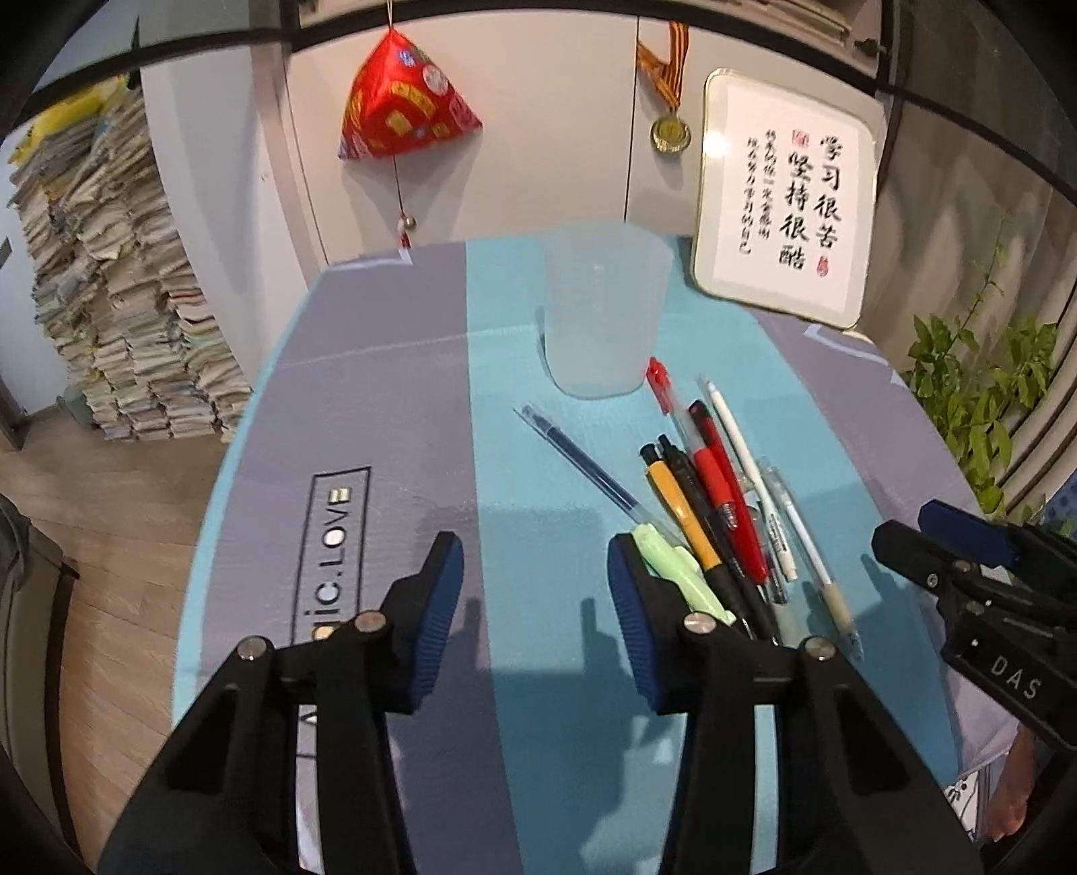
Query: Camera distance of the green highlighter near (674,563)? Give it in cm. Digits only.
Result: 18.1
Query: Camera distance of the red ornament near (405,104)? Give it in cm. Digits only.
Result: 33.8
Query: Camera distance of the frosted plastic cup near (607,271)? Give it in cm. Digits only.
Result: 19.2
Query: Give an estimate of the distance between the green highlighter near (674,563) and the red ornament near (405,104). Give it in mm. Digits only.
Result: 518
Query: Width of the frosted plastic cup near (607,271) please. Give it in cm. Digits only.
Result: 6.8
